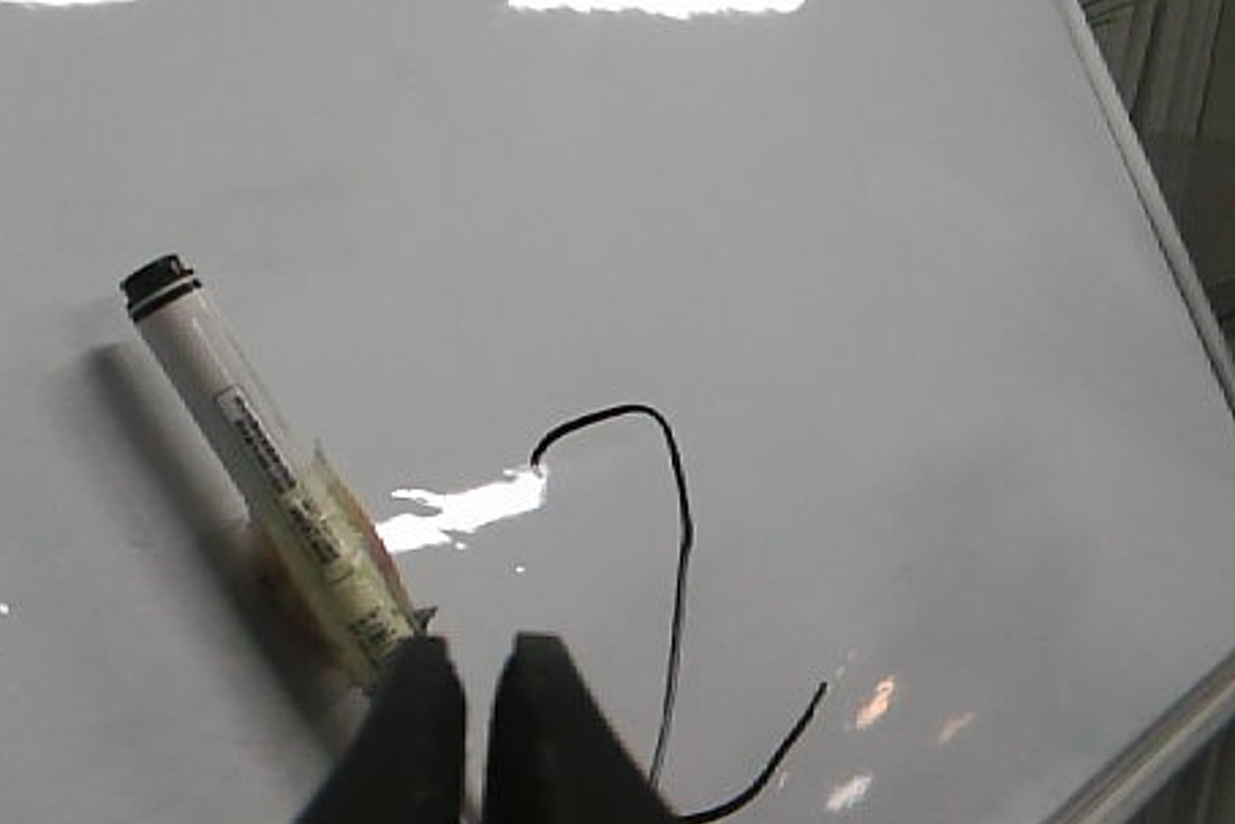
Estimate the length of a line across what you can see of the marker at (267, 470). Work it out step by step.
True size ~ 1.5 cm
Edge pixels: (239, 488), (307, 447)
Size in pixels = sqrt((307 - 239)**2 + (488 - 447)**2) = 79 px
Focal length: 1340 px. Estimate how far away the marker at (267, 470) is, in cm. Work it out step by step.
Depth = focal length * true size / size in pixels = 1340 * 1.5 / 79 = 25.4 cm
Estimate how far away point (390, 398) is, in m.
0.304
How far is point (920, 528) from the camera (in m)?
0.427
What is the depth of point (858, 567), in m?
0.398
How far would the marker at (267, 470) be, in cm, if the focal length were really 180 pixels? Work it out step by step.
Depth = focal length * true size / size in pixels = 180 * 1.5 / 79 = 3.4 cm
